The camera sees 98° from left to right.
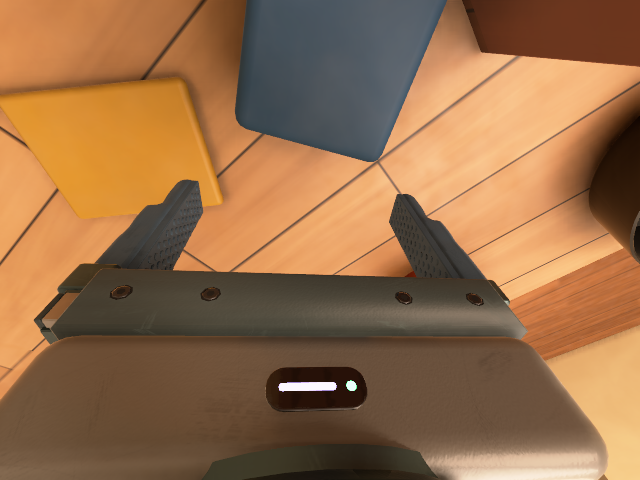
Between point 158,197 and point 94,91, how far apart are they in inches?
3.24

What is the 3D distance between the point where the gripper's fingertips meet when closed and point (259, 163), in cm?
9.4

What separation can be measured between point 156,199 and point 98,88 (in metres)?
0.09

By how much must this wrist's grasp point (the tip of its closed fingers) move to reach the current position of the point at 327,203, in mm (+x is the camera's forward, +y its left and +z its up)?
(101, -18, 13)

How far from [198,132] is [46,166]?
0.12m

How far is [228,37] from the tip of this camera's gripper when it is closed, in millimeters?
125

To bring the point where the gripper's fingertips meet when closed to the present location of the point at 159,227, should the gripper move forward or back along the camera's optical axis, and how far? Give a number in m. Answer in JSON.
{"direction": "back", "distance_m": 0.050}

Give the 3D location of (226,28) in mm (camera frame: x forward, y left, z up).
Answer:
(181, 61, 138)

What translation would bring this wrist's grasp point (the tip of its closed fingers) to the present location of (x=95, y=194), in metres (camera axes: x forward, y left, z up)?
(0.070, 0.176, 0.016)

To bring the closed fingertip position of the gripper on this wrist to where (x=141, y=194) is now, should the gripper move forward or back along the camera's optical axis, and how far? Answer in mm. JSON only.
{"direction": "forward", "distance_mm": 72}

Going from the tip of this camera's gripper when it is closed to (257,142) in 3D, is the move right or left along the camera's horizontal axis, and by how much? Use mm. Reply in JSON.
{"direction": "left", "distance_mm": 39}

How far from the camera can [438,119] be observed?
224 millimetres

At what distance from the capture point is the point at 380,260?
0.31 metres

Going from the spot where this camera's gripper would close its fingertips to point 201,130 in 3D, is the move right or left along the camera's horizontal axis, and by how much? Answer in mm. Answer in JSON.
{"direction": "left", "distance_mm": 79}

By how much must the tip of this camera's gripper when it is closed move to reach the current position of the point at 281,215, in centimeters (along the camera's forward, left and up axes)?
(10.5, 2.6, 0.2)

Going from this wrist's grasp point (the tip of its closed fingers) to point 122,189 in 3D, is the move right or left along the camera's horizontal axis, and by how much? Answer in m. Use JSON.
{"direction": "left", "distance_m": 0.153}

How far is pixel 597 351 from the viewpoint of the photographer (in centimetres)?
217.0

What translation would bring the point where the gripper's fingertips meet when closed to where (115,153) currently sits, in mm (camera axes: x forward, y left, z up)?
(51, 146, 45)

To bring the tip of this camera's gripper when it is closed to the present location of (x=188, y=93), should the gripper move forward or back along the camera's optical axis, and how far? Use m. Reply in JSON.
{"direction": "forward", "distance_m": 0.034}

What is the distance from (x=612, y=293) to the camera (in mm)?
1862
